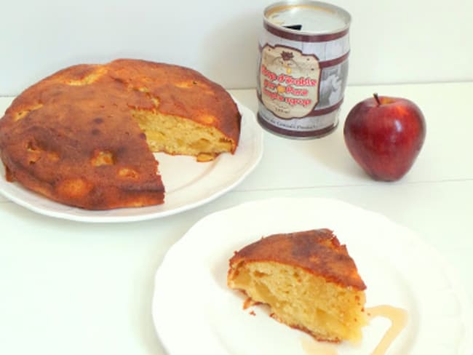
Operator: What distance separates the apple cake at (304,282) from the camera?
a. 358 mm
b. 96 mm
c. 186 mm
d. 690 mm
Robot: d
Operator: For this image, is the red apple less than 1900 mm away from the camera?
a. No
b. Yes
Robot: b
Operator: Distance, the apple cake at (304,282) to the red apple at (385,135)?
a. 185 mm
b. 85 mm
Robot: a
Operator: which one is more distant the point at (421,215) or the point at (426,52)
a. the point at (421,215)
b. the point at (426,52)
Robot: b
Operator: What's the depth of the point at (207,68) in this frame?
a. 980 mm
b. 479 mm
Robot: a
